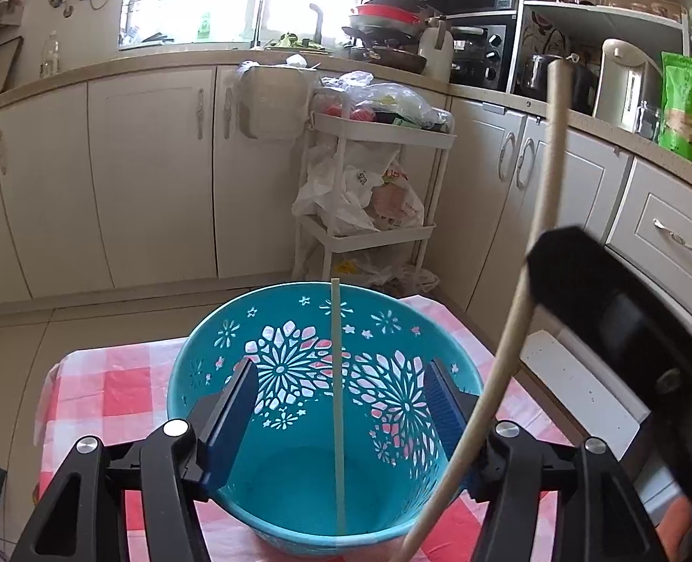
Query: depth of the teal perforated plastic basket at (288, 534)
Measure in centimeters. Return JSON.
Result: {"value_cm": 6.9}
Query: Say the depth of the table at (94, 387). Measure in centimeters. Return JSON.
Result: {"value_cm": 24.4}
Query: What's the range from the camera to the spot at (422, 179) in centimeters? Return JSON.
Result: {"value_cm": 103.5}
Query: what is distance of the spot at (303, 342) to the camera
Measure in centimeters. Return JSON.
Result: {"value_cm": 19.5}
Query: Between the teal perforated plastic basket at (288, 534) and the table at (94, 387), how far is it in centimeters? Return JSON.
Result: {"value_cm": 30.0}
Query: For the spot at (608, 372) and the spot at (442, 426), whose distance to the camera is larger? Return JSON.
Result: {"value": "spot at (608, 372)"}
